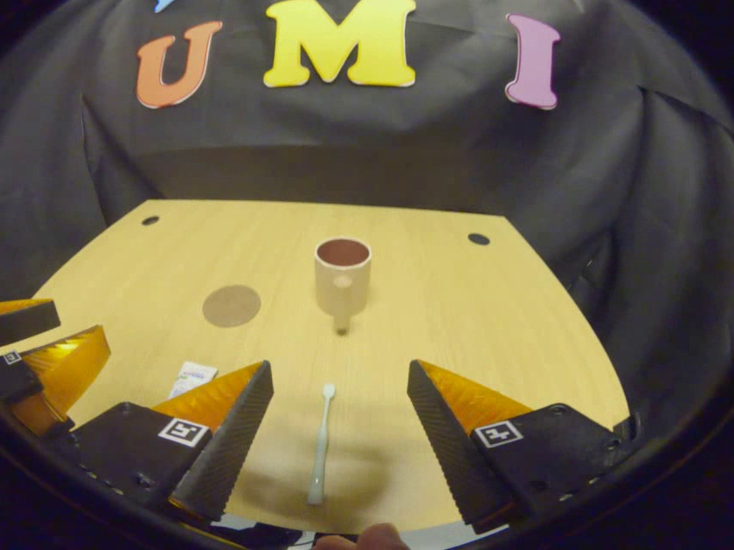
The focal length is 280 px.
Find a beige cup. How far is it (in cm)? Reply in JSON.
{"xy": [341, 255], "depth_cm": 41.4}
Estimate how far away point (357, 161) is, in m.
0.642
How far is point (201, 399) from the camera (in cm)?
9.3
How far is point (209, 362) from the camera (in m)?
0.297
